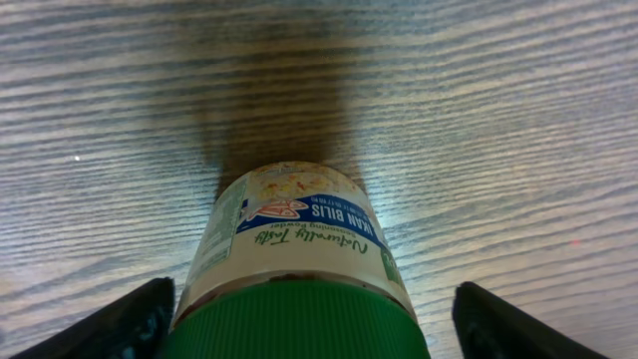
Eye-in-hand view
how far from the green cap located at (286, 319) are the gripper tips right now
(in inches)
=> 1.4 inches
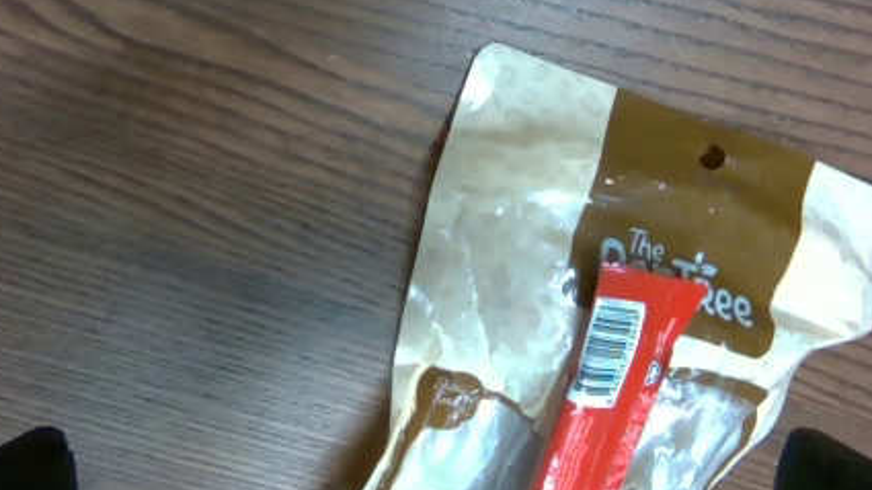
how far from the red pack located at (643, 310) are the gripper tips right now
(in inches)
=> 4.4 inches
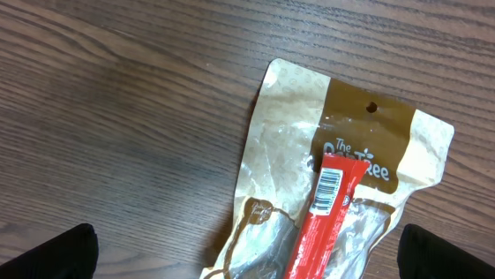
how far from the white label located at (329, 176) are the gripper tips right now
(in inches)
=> 4.2 inches
